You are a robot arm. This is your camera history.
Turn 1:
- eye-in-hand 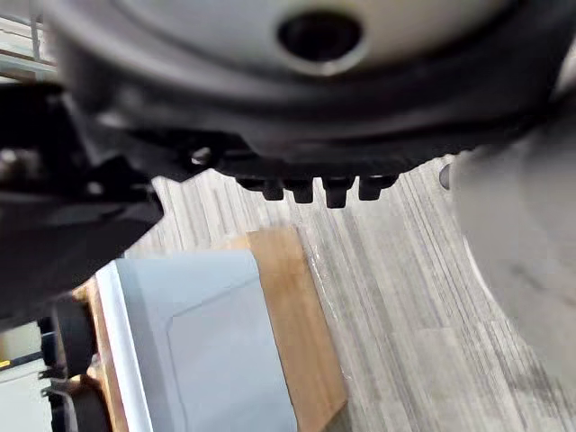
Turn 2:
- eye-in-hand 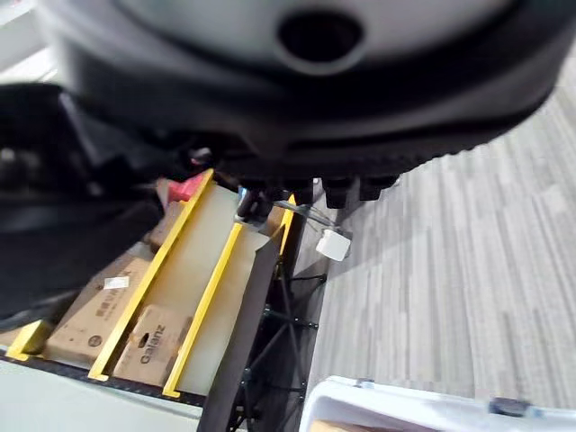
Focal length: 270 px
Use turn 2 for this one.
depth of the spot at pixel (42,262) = 6.2 centimeters
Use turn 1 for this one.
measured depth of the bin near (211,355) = 57.6 centimeters
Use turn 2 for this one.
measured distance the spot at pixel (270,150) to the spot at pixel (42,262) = 5.8 centimeters
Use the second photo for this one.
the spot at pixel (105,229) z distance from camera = 6.5 centimeters
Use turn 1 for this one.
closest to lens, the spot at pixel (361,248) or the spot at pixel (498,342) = The spot at pixel (498,342)
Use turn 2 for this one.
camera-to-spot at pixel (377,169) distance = 7.2 centimeters
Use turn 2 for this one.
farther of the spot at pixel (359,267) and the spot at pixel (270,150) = The spot at pixel (359,267)
